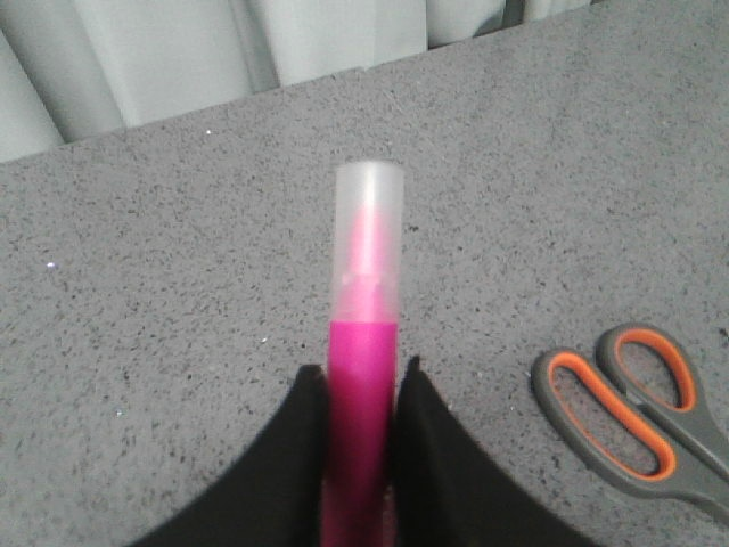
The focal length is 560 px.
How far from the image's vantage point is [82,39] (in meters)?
0.338

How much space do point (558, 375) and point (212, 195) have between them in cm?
22.2

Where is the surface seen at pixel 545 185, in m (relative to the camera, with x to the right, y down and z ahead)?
(0.114, -0.042, 0.357)

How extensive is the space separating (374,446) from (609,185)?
1.010ft

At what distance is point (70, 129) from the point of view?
38.2 centimetres

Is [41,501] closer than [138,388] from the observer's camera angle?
Yes

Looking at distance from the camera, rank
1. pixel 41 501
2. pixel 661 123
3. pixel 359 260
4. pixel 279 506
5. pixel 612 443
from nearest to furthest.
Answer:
1. pixel 279 506
2. pixel 359 260
3. pixel 41 501
4. pixel 612 443
5. pixel 661 123

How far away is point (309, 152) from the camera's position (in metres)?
0.374

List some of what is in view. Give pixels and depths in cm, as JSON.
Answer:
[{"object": "pen", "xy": [365, 376], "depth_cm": 10.4}]

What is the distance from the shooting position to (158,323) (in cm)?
28.6

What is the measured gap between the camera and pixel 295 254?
0.317m

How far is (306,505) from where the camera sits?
0.239 feet

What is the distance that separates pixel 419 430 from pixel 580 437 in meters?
0.186

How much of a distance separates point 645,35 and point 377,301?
47.1cm

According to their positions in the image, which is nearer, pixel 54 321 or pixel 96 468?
pixel 96 468

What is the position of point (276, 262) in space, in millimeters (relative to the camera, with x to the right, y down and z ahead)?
(-50, 7, 313)

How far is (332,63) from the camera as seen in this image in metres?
0.426

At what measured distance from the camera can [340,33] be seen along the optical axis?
40.9 cm
